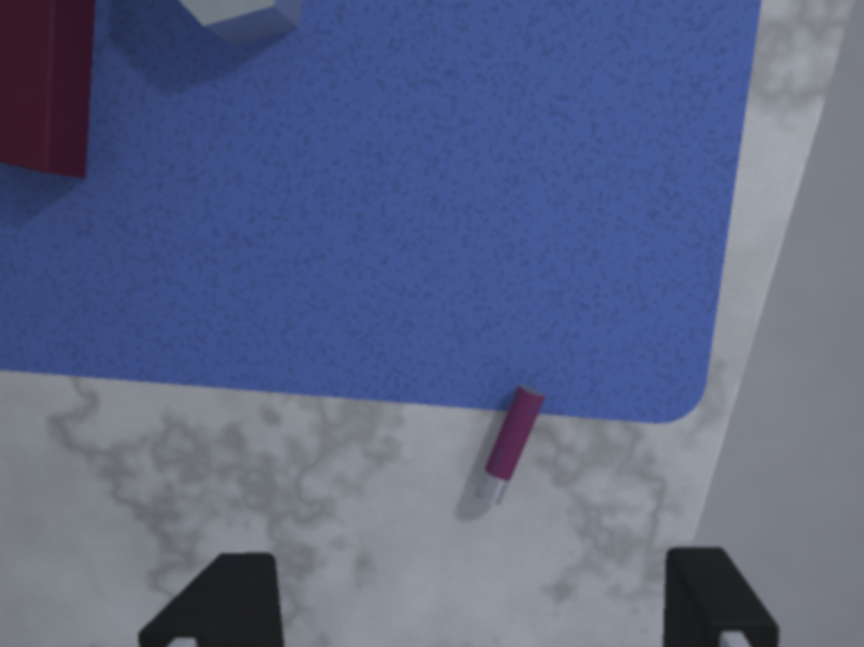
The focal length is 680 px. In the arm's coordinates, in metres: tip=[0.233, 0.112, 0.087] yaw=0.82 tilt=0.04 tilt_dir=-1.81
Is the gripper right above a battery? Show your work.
Battery: pixel (510, 445)
Spot straight below the gripper: (505, 436)
Gap right in the picture ≈ 0.002 m
Gap up in the picture ≈ -0.004 m
Picture right, in the arm's axes = (cos(yaw), sin(yaw)) = (cos(0.82), sin(0.82)) = (0.682, 0.731)
Picture up, in the arm's axes = (-sin(yaw), cos(yaw)) = (-0.731, 0.682)
Move = gap right * picture right + gap up * picture up = 0.002 * (0.682, 0.731) + (-0.004) * (-0.731, 0.682) = (0.004, -0.001) m
Target = tip + move = (0.233, 0.112) + (0.004, -0.001) = (0.237, 0.111) m
Distance to move = sqrt(0.004^2 + (-0.001)^2) = 0.004 m
Lined up (within 0.02 m)? 0.004 < 0.02, so yes
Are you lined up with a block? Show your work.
Block: pixel (27, 81)
Spot straight below the gripper: (505, 436)
Gap right in the picture ≈ -0.143 m
Gap up in the picture ≈ 0.117 m
Picture right, in the arm's axes = (cos(yaw), sin(yaw)) = (cos(0.82), sin(0.82)) = (0.682, 0.731)
Picture up, in the arm's axes = (-sin(yaw), cos(yaw)) = (-0.731, 0.682)
Move = gap right * picture right + gap up * picture up = -0.143 * (0.682, 0.731) + 0.117 * (-0.731, 0.682) = (-0.183, -0.025) m
Target = tip + move = (0.233, 0.112) + (-0.183, -0.025) = (0.050, 0.087) m
Distance to move = sqrt((-0.183)^2 + (-0.025)^2) = 0.185 m
Lined up (within 0.02 m)? 0.185 >= 0.02, so no
